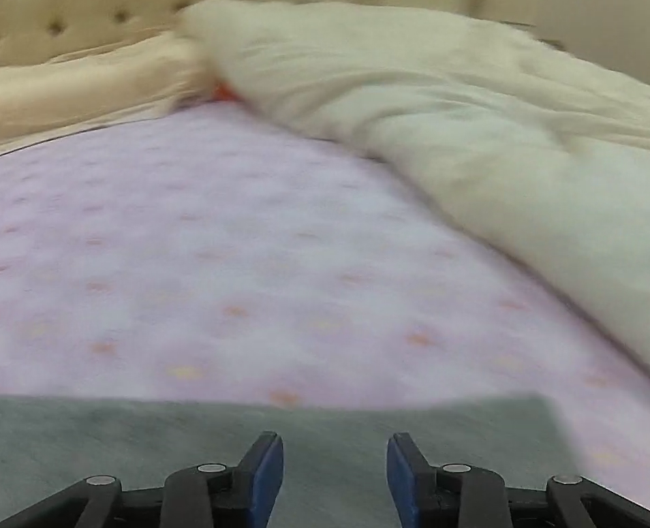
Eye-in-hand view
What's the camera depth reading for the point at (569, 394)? It's about 229 millimetres away.
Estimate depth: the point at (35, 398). The depth is 209 millimetres.
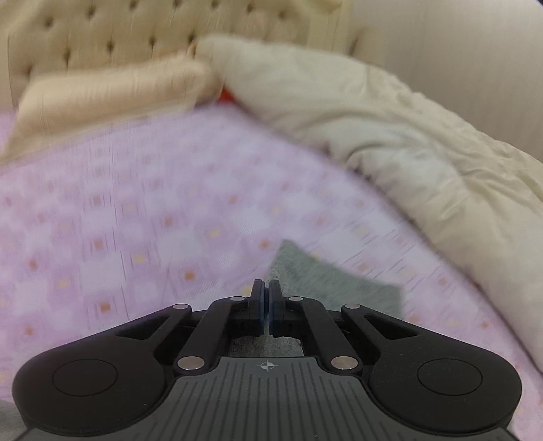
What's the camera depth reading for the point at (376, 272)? It's about 254 millimetres away.
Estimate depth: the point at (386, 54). The depth is 1243 millimetres.
